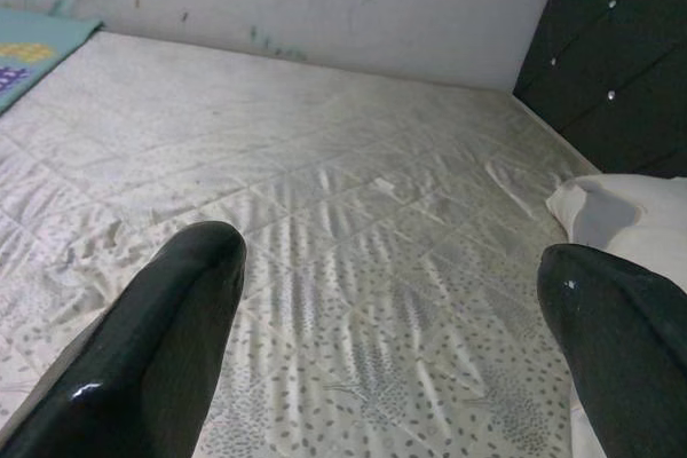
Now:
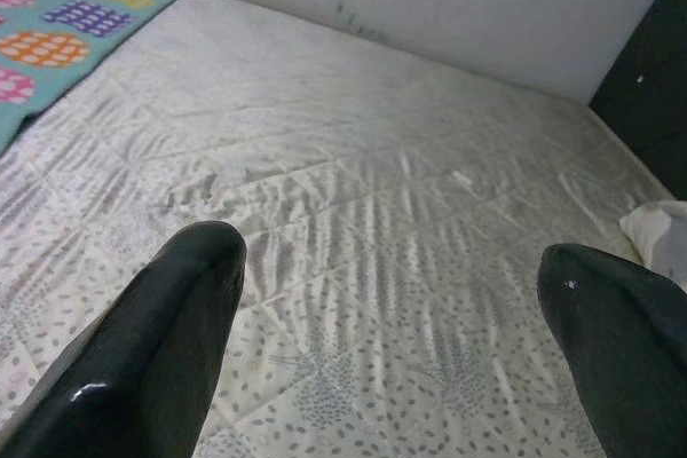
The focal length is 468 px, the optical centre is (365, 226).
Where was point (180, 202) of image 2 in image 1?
[80, 256]
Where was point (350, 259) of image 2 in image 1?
[265, 286]
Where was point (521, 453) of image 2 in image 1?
[446, 456]
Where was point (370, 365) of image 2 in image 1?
[285, 393]
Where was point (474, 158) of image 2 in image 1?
[397, 162]
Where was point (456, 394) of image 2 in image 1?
[377, 406]
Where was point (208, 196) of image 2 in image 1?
[113, 245]
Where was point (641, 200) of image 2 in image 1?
[567, 178]
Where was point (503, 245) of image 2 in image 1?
[427, 245]
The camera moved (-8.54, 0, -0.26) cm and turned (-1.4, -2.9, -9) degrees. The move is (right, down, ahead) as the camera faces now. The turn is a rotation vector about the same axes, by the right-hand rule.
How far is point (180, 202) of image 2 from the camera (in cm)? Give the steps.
Same point in image 1: (80, 256)
Lens distortion: small
Corrected for the turn = (80, 256) rotated by (1.4, 2.9, 9) degrees = (111, 202)
Parallax in x = 111 - 180 = -69 px
Pixels from centre = 111 - 365 = -254 px
Depth = (focal length * move right - pixels from centre * move ahead) / parallax = (468 * (-8.54) - (-254) * (-0.26)) / (-69) = (-3996.72 - 66.04) / (-69) = -4062.76 / (-69) = 58.9 cm
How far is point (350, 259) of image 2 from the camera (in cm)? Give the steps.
Same point in image 1: (265, 286)
Lens distortion: small
Corrected for the turn = (265, 286) rotated by (1.4, 2.9, 9) degrees = (283, 260)
Parallax in x = 283 - 350 = -67 px
Pixels from centre = 283 - 365 = -82 px
Depth = (focal length * move right - pixels from centre * move ahead) / parallax = (468 * (-8.54) - (-82) * (-0.26)) / (-67) = (-3996.72 - 21.32) / (-67) = -4018.04 / (-67) = 60.0 cm
